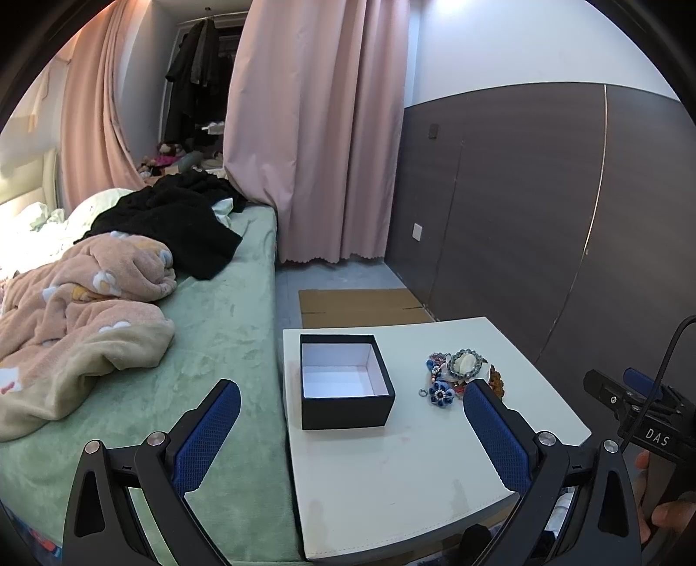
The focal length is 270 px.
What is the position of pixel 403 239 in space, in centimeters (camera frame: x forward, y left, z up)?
(165.4, -33.6, 40.2)

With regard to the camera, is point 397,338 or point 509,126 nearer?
point 397,338

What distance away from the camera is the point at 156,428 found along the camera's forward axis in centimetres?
23.2

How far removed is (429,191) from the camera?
1310 millimetres

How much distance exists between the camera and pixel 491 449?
7.5 centimetres

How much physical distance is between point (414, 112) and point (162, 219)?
1516 mm

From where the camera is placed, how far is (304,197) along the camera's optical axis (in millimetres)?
1429

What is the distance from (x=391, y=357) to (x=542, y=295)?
621 mm

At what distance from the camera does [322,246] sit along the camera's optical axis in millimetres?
1672

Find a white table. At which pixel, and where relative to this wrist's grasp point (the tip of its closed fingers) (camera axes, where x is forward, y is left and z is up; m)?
[391, 469], offset (0.116, -0.045, -0.145)

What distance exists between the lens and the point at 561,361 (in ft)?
1.990

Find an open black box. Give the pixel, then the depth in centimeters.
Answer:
(343, 383), 35.3 centimeters

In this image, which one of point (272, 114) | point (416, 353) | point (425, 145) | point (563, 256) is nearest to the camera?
point (416, 353)

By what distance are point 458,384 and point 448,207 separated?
1.046 m

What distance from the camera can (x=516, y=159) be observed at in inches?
28.31

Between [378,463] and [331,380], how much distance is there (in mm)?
135

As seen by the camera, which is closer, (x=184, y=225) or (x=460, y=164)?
(x=184, y=225)

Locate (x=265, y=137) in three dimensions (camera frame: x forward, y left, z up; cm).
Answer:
(119.4, 45.9, 89.1)

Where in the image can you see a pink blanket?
(87, 304)

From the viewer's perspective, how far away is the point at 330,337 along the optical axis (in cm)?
35.6

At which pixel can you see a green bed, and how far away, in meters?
(217,330), 0.420 meters
